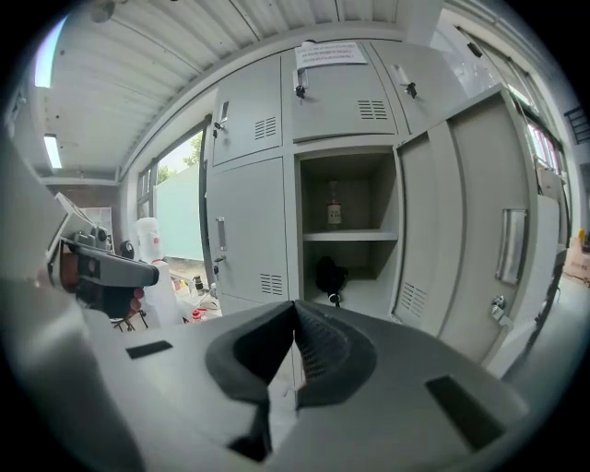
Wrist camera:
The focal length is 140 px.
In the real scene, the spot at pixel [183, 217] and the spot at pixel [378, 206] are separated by 215.0 centimetres, point to point.
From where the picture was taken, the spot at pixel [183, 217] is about 159.9 centimetres away.
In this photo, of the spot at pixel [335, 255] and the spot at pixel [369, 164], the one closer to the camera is the spot at pixel [369, 164].
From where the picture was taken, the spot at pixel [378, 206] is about 49.3 centimetres away.
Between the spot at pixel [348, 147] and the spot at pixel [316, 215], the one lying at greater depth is the spot at pixel [316, 215].
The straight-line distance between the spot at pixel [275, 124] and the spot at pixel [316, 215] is 44.4 centimetres.
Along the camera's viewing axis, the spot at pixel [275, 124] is 33.0 centimetres out.
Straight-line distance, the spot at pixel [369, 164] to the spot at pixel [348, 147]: 20.3 centimetres.
